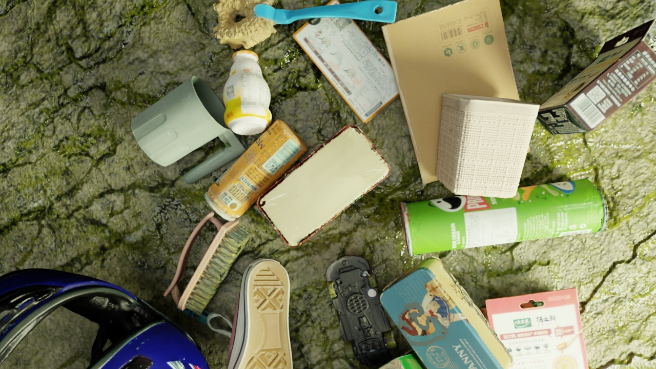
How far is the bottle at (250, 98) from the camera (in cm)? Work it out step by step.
Edges: (245, 50), (248, 135)
Physical size across the view ≈ 11.4 cm
Size in the image = sqrt((248 - 245)^2 + (135 - 50)^2) = 85 px
Focal length ≈ 470 px
Depth = focal length * physical size / size in the image = 470 * 11.4 / 85 = 63.0 cm
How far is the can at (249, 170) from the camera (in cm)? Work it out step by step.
Edges: (295, 132), (214, 212)
Physical size across the view ≈ 15.4 cm
Size in the image = sqrt((295 - 214)^2 + (212 - 132)^2) = 114 px
Depth = focal length * physical size / size in the image = 470 * 15.4 / 114 = 63.5 cm
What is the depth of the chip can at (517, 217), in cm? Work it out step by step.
Edges: (404, 229), (604, 203)
Physical size across the view ≈ 25.6 cm
Size in the image = sqrt((604 - 404)^2 + (229 - 203)^2) = 202 px
Depth = focal length * physical size / size in the image = 470 * 25.6 / 202 = 59.6 cm
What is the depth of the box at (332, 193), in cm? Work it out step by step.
Edges: (272, 224), (374, 145)
Physical size across the view ≈ 16.9 cm
Size in the image = sqrt((374 - 272)^2 + (224 - 145)^2) = 129 px
Depth = focal length * physical size / size in the image = 470 * 16.9 / 129 = 61.6 cm
